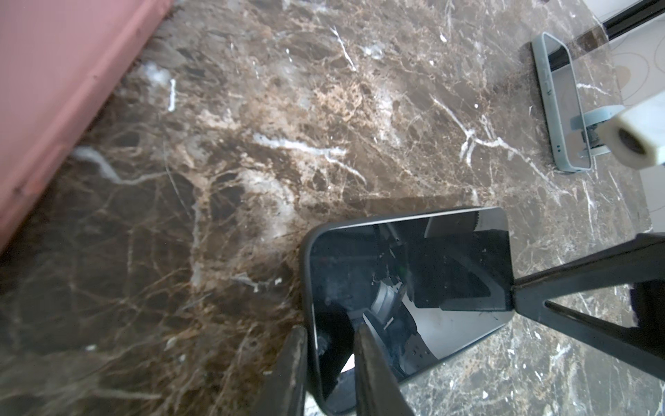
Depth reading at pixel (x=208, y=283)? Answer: It's about 8.7 cm away.
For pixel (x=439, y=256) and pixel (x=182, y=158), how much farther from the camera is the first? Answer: The gap is 4.1 cm.
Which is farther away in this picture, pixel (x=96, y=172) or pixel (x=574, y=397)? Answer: It's pixel (x=574, y=397).
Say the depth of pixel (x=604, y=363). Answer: It's 23.8 cm away.
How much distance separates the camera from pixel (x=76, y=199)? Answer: The camera is 7.3 cm from pixel (x=76, y=199).
